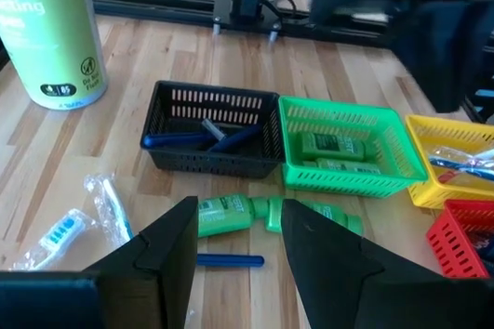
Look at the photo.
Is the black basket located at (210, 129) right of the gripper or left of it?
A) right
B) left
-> B)
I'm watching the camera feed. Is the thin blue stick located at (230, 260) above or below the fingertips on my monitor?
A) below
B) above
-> A)
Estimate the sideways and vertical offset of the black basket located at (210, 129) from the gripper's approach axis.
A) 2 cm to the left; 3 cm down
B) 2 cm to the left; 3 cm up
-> A)
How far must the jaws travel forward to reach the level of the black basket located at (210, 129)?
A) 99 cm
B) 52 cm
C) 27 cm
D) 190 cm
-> C)
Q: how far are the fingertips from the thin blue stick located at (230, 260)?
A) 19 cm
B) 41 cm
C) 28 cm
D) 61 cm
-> A)
